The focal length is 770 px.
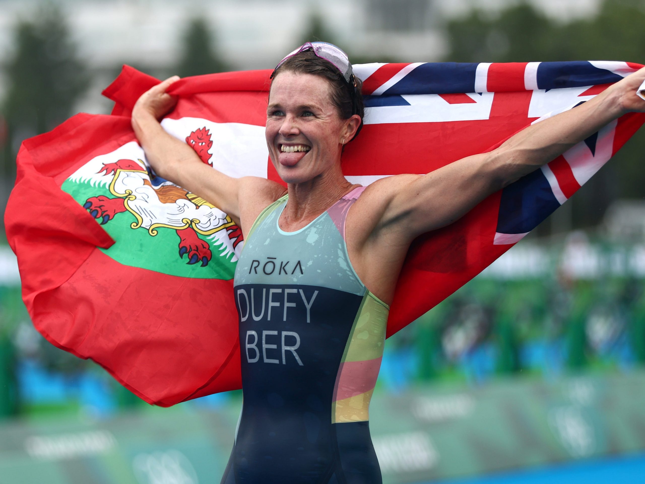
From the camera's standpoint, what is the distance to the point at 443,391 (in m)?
7.74

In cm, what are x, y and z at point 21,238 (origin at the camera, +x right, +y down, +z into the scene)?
(-115, -1, 296)

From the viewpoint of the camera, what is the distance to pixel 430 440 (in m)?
7.36

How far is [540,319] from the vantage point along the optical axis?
12.4 meters

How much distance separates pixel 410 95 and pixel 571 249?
519 inches

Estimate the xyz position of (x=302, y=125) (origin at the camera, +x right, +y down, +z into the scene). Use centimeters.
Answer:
(-6, -36, 238)

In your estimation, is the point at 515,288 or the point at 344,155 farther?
the point at 515,288

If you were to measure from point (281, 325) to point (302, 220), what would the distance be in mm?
351

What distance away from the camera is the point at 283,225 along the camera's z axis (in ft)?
8.36

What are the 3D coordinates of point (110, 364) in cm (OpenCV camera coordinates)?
(-76, 44, 276)

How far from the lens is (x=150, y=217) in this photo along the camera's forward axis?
2936mm

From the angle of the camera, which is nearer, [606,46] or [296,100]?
[296,100]

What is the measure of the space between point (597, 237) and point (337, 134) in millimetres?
15705

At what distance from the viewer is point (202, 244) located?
2902mm

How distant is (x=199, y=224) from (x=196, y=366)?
53 centimetres

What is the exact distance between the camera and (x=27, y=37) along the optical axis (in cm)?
3594

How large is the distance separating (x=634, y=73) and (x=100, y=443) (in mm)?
5001

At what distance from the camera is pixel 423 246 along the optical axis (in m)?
2.53

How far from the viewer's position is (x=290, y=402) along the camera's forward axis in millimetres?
2410

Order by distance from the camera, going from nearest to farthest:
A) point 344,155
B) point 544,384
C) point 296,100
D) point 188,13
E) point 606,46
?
point 296,100 < point 344,155 < point 544,384 < point 606,46 < point 188,13

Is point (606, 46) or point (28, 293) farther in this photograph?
point (606, 46)

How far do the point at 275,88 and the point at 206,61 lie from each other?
37.0 m

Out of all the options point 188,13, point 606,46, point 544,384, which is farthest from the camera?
point 188,13
